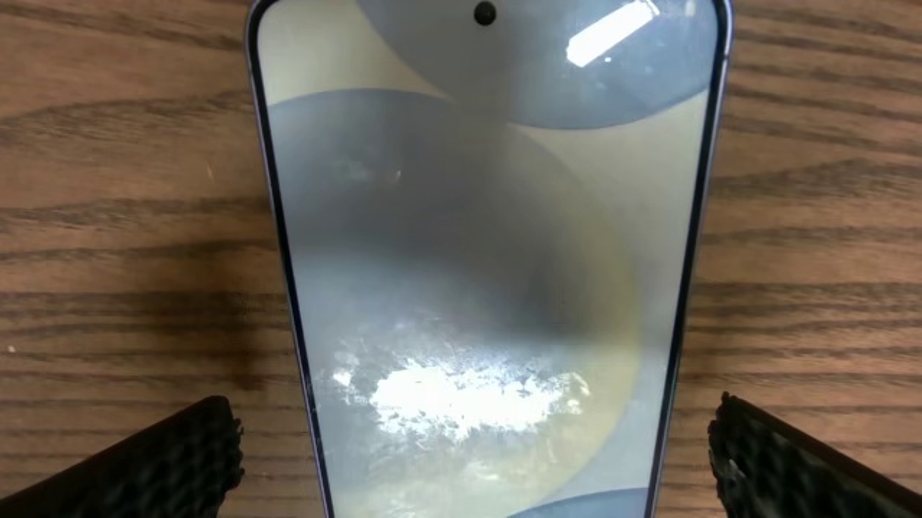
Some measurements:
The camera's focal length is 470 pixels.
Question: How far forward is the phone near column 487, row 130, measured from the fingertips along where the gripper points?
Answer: 8 mm

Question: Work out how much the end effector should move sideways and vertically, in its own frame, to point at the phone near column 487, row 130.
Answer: 5 mm to the right, 57 mm up

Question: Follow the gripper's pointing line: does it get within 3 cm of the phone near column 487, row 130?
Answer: no

